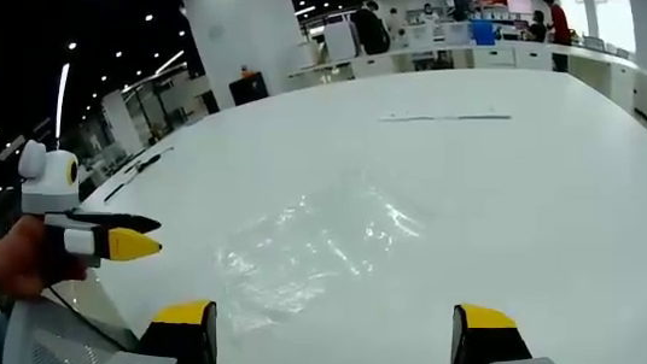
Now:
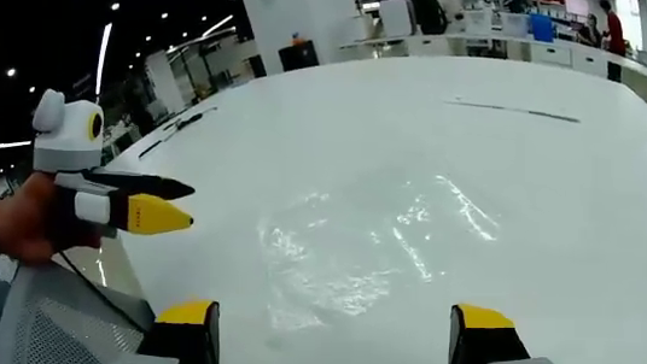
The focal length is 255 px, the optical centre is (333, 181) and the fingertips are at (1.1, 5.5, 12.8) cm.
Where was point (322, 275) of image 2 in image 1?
[269, 284]
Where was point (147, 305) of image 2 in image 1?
[130, 332]
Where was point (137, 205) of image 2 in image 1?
[115, 237]
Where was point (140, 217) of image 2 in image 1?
[119, 247]
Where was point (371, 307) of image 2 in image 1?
[309, 305]
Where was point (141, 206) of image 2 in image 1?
[119, 238]
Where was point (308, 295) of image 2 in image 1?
[259, 302]
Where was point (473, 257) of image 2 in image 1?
[403, 255]
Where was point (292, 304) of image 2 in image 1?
[247, 310]
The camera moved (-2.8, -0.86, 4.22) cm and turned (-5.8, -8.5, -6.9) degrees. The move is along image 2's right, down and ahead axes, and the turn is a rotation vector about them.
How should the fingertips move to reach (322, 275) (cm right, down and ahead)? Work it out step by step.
Match in image 1: (269, 284)
Lens distortion: too large to triangulate
Depth: about 21.0 cm
Right of the camera: about -1.0 cm
Down from the camera: about 8.2 cm
Offset = (right, down, depth) - fingertips = (-1.0, 8.2, 21.0) - (1.1, 5.5, 12.8) = (-2.1, 2.7, 8.2) cm
Between the fingers? no
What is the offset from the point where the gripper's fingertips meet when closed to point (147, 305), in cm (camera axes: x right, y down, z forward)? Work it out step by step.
Match in image 1: (130, 332)
Lens distortion: too large to triangulate
Depth: about 20.9 cm
Right of the camera: about -21.5 cm
Down from the camera: about 14.4 cm
Offset = (right, down, depth) - fingertips = (-21.5, 14.4, 20.9) - (1.1, 5.5, 12.8) = (-22.6, 8.9, 8.1) cm
Between the fingers? no
